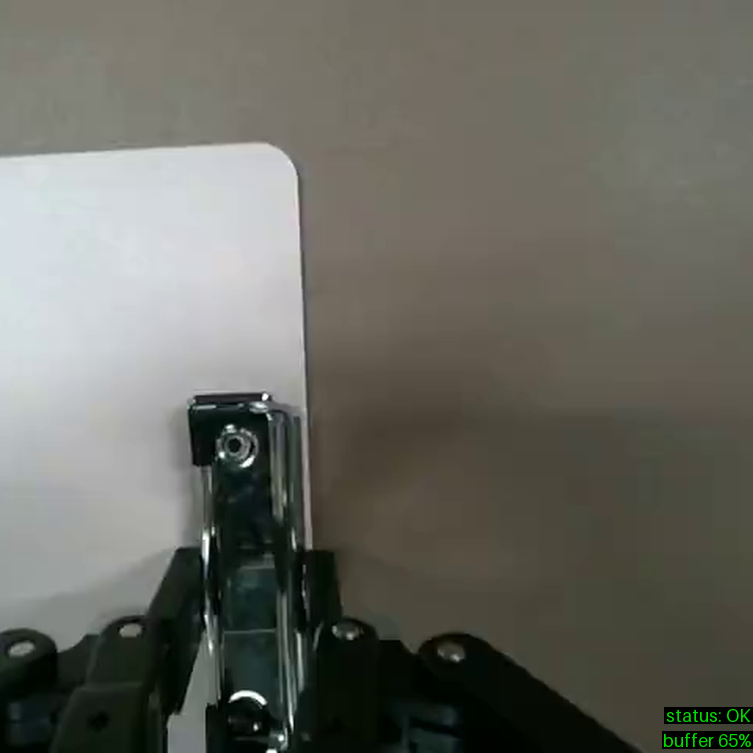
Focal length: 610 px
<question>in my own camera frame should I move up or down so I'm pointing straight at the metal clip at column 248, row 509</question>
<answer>To be aimed dead at the metal clip at column 248, row 509, I should move in my camera view up.</answer>
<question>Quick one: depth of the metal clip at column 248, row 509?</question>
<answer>The camera is separated from the metal clip at column 248, row 509 by 0.142 meters.</answer>
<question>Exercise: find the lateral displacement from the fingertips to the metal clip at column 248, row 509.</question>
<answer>The left-right offset of the metal clip at column 248, row 509 with respect to the end effector is 0.001 meters left.</answer>
